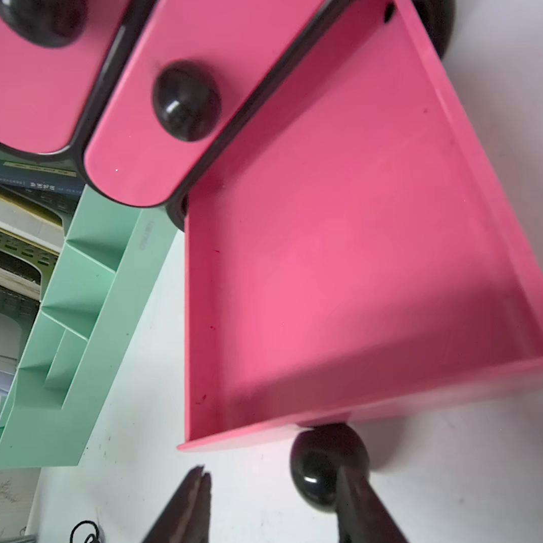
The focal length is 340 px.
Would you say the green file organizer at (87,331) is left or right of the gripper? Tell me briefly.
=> I'd say left.
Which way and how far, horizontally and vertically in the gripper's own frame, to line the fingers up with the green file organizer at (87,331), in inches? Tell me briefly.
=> It's 8.3 in left and 4.9 in down.
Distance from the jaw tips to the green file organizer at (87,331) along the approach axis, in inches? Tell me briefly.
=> Roughly 10.6 in ahead of the tips.
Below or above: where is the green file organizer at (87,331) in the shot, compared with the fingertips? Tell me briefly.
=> The green file organizer at (87,331) appears above the fingertips in the shot.
